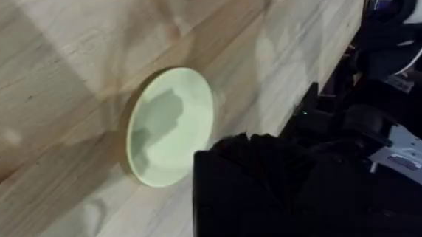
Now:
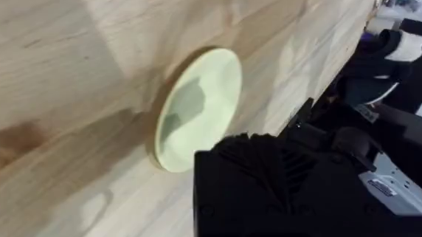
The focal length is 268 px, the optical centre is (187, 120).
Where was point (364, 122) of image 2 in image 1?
[398, 94]
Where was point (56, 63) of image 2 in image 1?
[2, 107]
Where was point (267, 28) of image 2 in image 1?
[228, 29]
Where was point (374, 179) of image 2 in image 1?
[393, 154]
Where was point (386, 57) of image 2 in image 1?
[404, 22]
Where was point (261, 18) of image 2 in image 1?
[216, 22]
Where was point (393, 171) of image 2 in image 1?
[413, 142]
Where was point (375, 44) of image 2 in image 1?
[389, 11]
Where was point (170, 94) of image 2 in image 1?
[131, 111]
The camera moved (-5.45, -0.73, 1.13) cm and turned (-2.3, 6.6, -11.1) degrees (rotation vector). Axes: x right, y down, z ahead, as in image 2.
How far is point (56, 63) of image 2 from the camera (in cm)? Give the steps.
Match in image 1: (2, 107)
Lens distortion: small
With the camera's turn undone = (2, 107) rotated by (2.3, -6.6, 11.1) degrees = (-41, 52)
Disparity in x = -41 − 56 = -97 px
Pixels from centre = -41 − 187 = -228 px
Depth = (focal length × move right − pixels from centre × move ahead) ÷ disparity = (268 × (-5.45) − (-228) × 1.13) ÷ (-97) = (-1460.6 − (-257.64)) ÷ (-97) = -1202.96 ÷ (-97) = 12.4 cm
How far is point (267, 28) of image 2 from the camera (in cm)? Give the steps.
Match in image 1: (228, 29)
Lens distortion: small
With the camera's turn undone = (228, 29) rotated by (2.3, -6.6, 11.1) degrees = (215, 25)
Disparity in x = 215 − 267 = -52 px
Pixels from centre = 215 − 187 = 28 px
Depth = (focal length × move right − pixels from centre × move ahead) ÷ disparity = (268 × (-5.45) − 28 × 1.13) ÷ (-52) = (-1460.6 − 31.64) ÷ (-52) = -1492.24 ÷ (-52) = 28.7 cm
